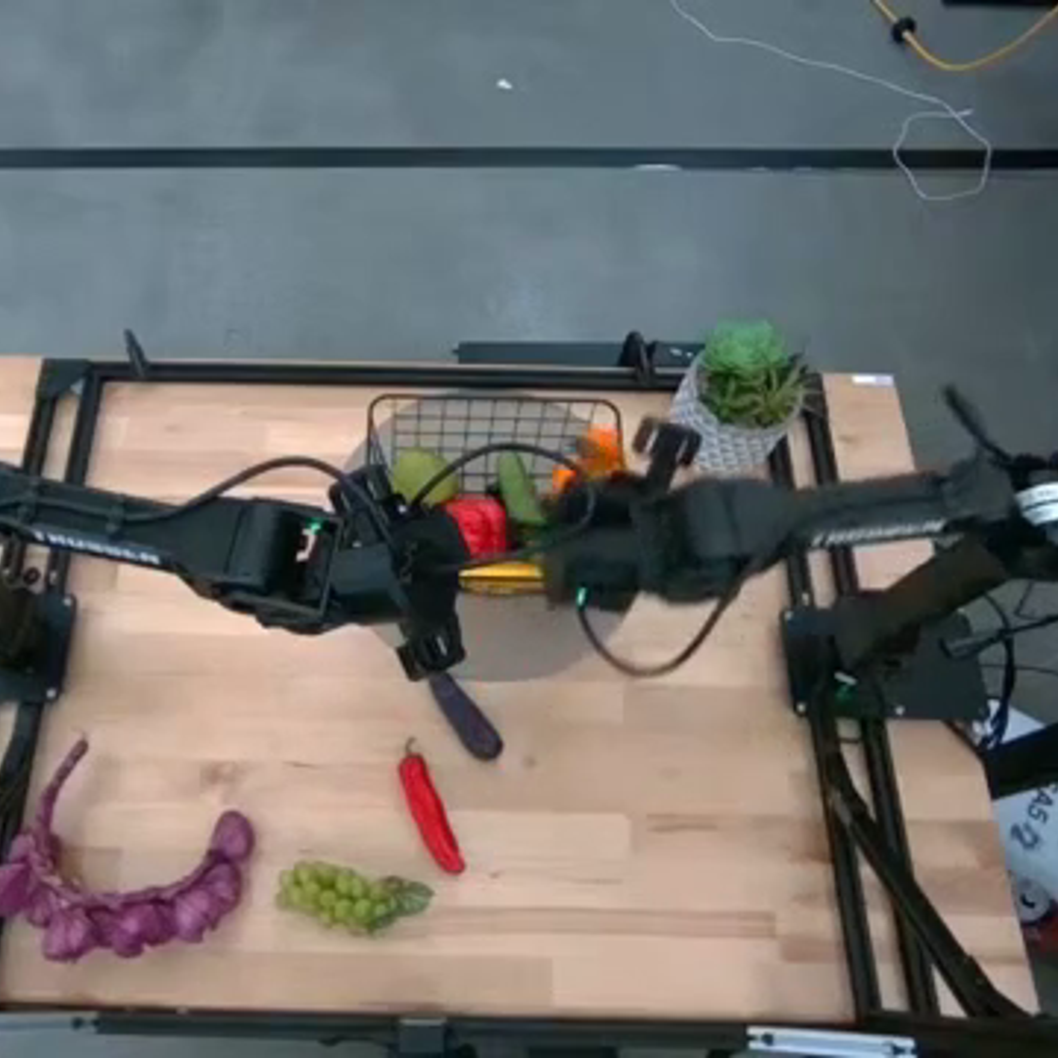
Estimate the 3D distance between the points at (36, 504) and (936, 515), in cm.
61.7
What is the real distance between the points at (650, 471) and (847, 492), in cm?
18.9
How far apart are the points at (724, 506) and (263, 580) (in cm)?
33.2
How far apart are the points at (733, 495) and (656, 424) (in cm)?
13.9
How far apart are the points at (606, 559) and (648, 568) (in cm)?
3.1
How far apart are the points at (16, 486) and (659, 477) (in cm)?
52.1
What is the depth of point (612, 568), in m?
0.719
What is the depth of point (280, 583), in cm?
63.4
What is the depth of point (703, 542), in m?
0.667
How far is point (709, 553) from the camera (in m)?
0.662
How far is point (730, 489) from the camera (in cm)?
67.9
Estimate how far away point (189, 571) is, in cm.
62.8
